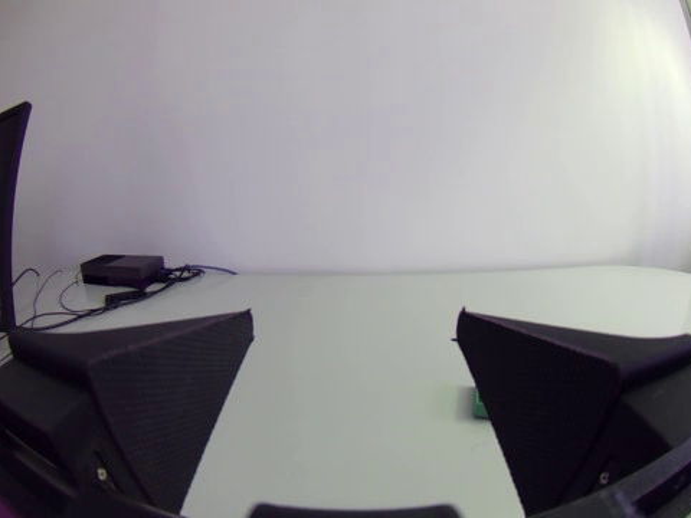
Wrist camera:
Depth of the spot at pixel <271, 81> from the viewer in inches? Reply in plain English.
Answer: Somewhere near 26.5 inches.
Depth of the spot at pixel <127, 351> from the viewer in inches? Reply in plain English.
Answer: Somewhere near 2.0 inches.
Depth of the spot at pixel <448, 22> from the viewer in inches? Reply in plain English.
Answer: Somewhere near 24.2 inches.
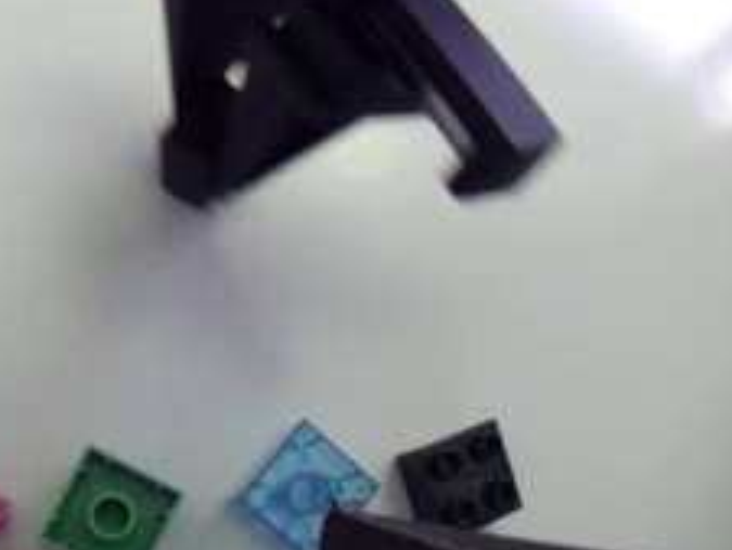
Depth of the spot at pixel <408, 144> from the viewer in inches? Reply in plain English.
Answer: Somewhere near 11.3 inches.
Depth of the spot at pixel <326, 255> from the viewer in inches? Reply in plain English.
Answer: Somewhere near 10.2 inches.
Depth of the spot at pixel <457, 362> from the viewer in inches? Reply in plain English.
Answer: Somewhere near 10.4 inches.
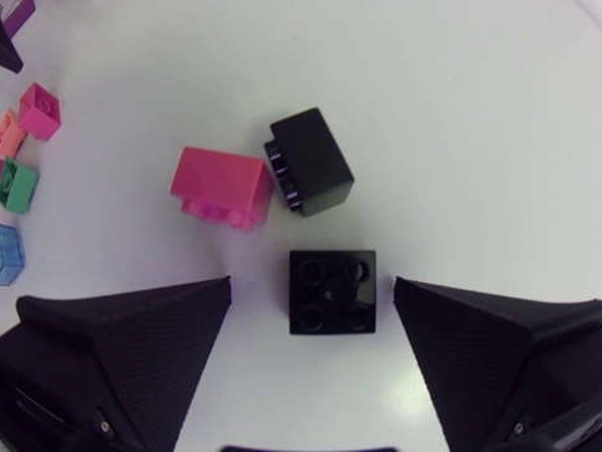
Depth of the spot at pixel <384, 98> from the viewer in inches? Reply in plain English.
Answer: Somewhere near 5.1 inches.
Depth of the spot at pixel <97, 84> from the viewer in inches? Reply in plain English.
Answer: Somewhere near 5.5 inches.
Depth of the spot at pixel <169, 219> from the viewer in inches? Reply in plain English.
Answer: Somewhere near 4.9 inches.
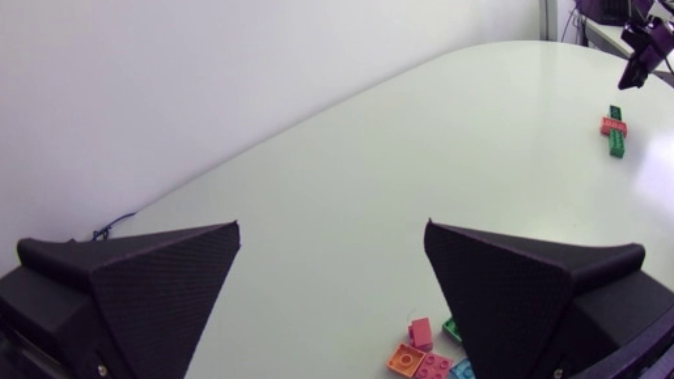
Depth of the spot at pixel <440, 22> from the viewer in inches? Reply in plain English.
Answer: Somewhere near 31.4 inches.
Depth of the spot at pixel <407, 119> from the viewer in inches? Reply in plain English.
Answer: Somewhere near 25.0 inches.
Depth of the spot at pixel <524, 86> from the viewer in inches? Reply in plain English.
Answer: Somewhere near 23.7 inches.
